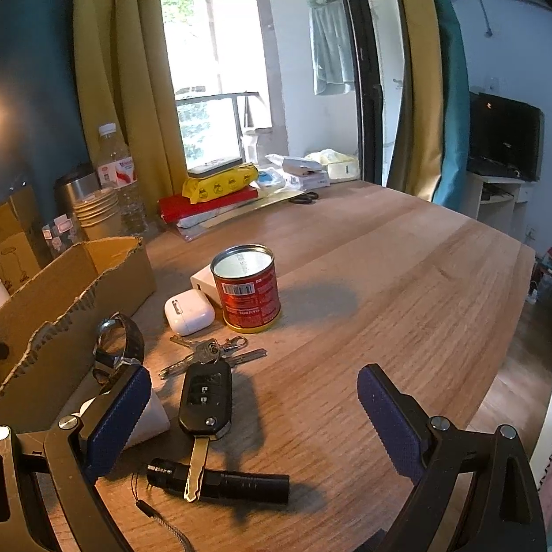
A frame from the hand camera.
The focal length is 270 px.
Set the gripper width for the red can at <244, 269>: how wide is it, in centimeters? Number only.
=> 5
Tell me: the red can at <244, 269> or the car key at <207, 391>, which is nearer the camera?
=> car key
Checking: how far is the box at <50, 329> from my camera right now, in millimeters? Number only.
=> 173
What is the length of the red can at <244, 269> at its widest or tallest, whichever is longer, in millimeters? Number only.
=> 79
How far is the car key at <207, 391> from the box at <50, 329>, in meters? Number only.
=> 0.14
